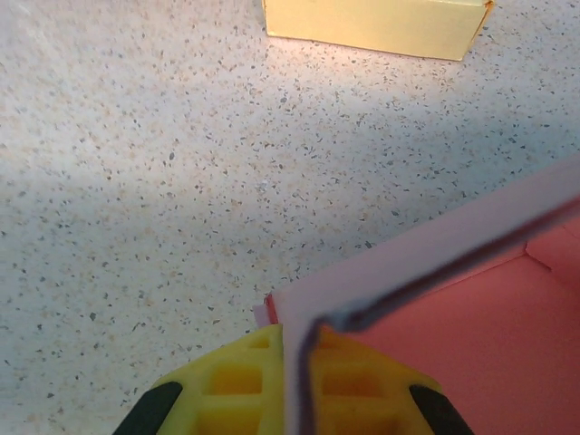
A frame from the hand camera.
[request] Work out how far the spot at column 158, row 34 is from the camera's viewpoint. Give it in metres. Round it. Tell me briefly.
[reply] The z-distance from the camera to the spot at column 158, row 34 is 0.28 meters.
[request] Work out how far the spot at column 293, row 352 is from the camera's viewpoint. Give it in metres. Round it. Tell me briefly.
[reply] The z-distance from the camera to the spot at column 293, row 352 is 0.07 meters.
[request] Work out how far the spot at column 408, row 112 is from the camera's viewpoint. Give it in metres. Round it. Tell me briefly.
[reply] The z-distance from the camera to the spot at column 408, row 112 is 0.24 meters.
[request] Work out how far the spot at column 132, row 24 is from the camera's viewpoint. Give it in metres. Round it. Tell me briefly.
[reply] The z-distance from the camera to the spot at column 132, row 24 is 0.28 meters.
